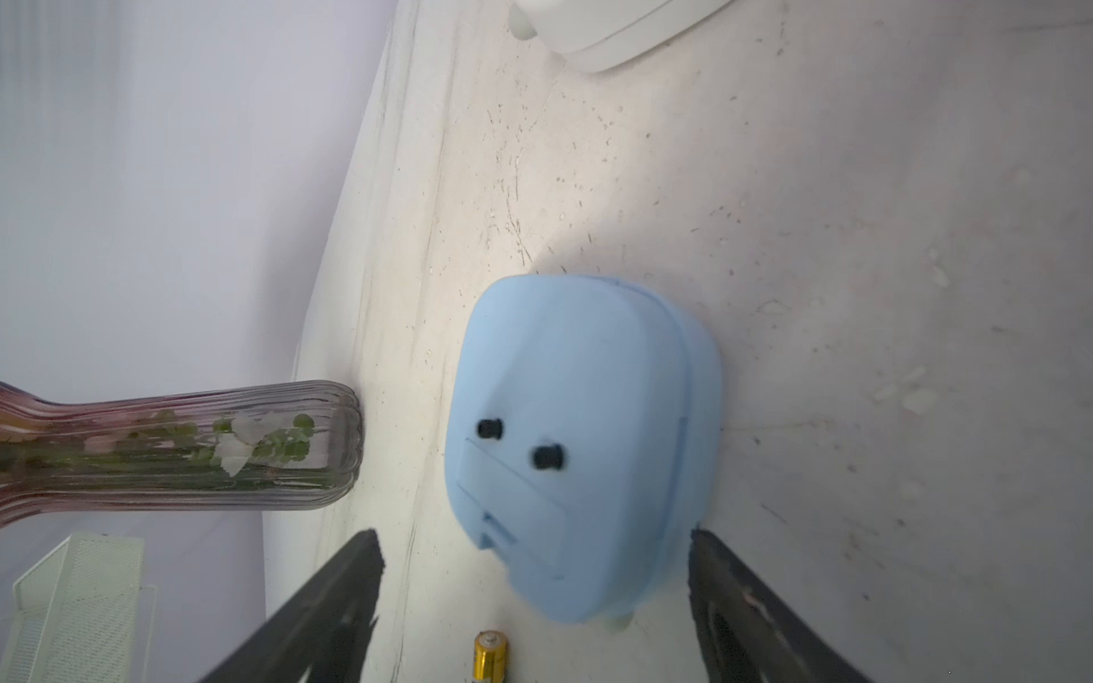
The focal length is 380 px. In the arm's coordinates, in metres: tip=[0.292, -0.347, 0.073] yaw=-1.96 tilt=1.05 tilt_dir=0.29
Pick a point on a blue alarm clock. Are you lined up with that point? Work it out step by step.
Blue alarm clock: at (579, 442)
Where the gripper would land, going straight down: (565, 547)
Error right in the picture ≈ 0.008 m
Error up in the picture ≈ 0.026 m
Picture right, in the arm's axes = (cos(yaw), sin(yaw)) = (cos(-1.96), sin(-1.96)) = (-0.379, -0.925)
Picture up, in the arm's axes = (-sin(yaw), cos(yaw)) = (0.925, -0.379)
Move = error right × picture right + error up × picture up = 0.008 × (-0.379, -0.925) + 0.026 × (0.925, -0.379) = (0.021, -0.017) m
Target = tip + move = (0.292, -0.347) + (0.021, -0.017) = (0.313, -0.364) m
Distance to move = √(0.021² + (-0.017)²) = 0.027 m
Lined up (within 0.02 m)? 0.027 ≥ 0.02, so no
